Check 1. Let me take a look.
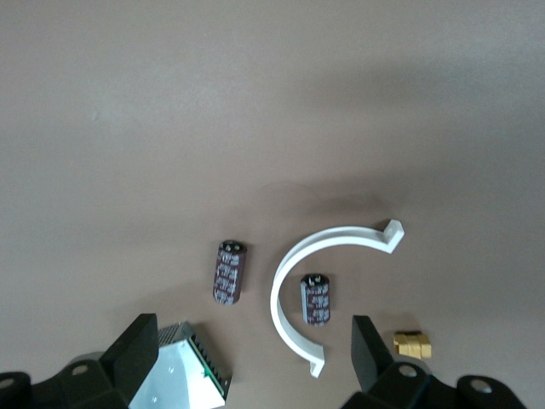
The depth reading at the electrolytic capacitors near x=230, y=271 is 332 millimetres.
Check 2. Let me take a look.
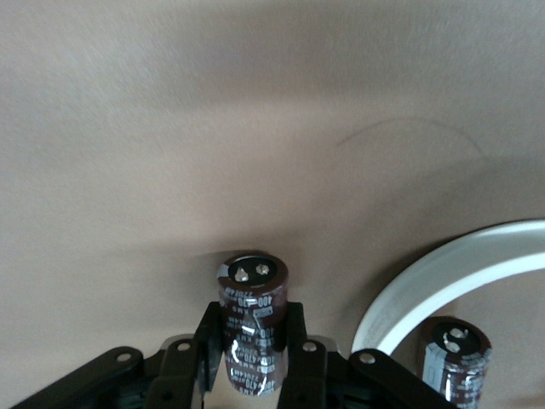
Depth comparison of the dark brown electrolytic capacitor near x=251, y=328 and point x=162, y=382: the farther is the dark brown electrolytic capacitor near x=251, y=328.
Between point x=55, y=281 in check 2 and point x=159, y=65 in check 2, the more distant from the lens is point x=55, y=281 in check 2.
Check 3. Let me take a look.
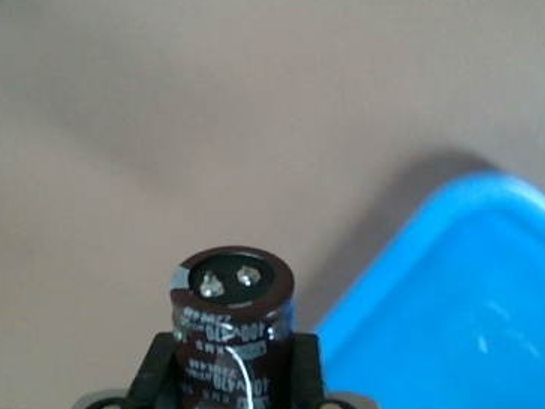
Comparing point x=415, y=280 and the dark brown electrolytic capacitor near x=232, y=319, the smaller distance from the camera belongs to the dark brown electrolytic capacitor near x=232, y=319.
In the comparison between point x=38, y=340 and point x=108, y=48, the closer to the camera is point x=108, y=48.
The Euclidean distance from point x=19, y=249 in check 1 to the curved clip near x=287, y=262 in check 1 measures 309 millimetres.
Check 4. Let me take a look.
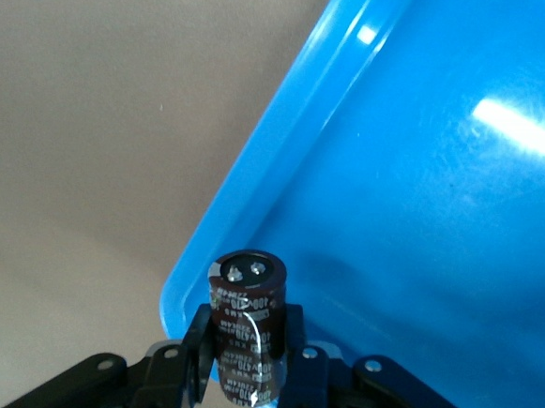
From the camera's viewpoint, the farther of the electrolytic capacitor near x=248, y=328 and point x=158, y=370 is the electrolytic capacitor near x=248, y=328.
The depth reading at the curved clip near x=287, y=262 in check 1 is 329 millimetres.
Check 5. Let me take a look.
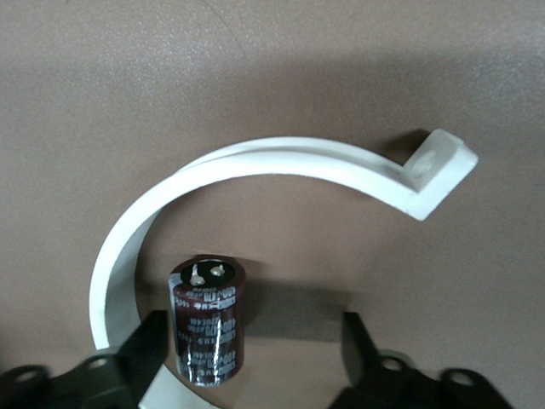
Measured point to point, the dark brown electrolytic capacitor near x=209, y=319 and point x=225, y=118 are 76 millimetres apart.
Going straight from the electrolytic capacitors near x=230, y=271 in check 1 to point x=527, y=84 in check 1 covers 315 millimetres.
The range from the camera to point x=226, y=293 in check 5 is 123 millimetres.
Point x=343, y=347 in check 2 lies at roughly 180 millimetres from the camera.
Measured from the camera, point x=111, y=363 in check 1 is 114 millimetres away.
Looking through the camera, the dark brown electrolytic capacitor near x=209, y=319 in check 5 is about 123 millimetres away.
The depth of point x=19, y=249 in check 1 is 374 millimetres.
